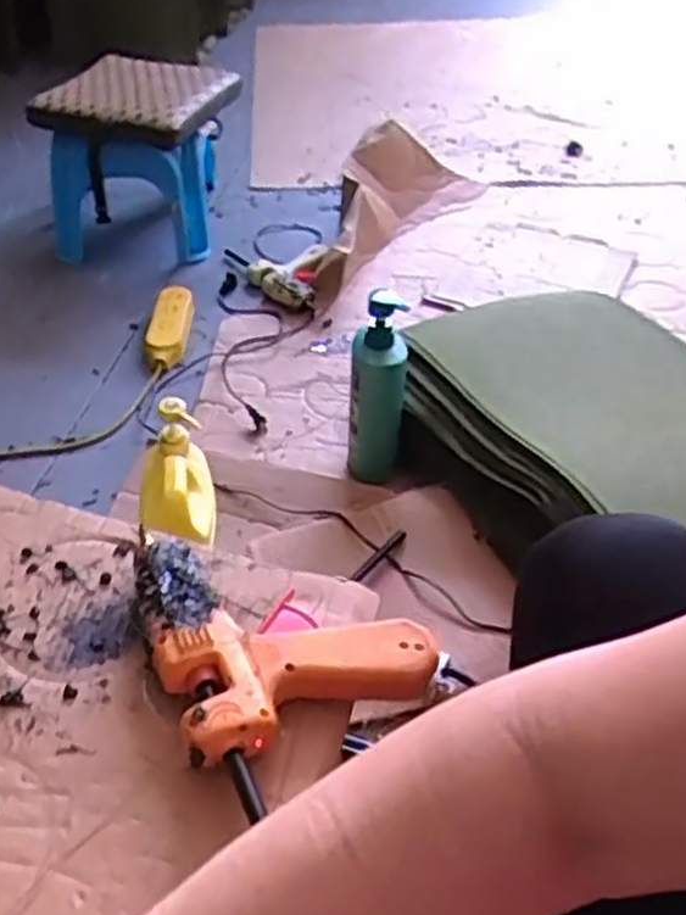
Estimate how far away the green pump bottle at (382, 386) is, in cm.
110.5
